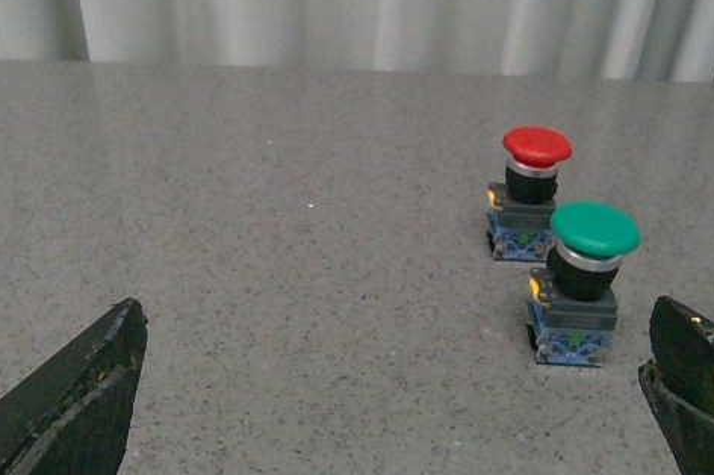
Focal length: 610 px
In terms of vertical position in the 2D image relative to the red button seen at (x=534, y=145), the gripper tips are further down.
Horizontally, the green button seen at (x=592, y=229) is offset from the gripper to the right.
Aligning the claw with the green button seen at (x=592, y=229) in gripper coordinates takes 10.5 centimetres to the right and 8.1 centimetres down.
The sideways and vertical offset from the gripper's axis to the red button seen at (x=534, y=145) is 10.4 centimetres to the right and 8.2 centimetres down.
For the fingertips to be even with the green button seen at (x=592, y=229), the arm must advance 14.1 centimetres.
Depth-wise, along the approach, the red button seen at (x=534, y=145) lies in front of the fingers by 22.4 centimetres.
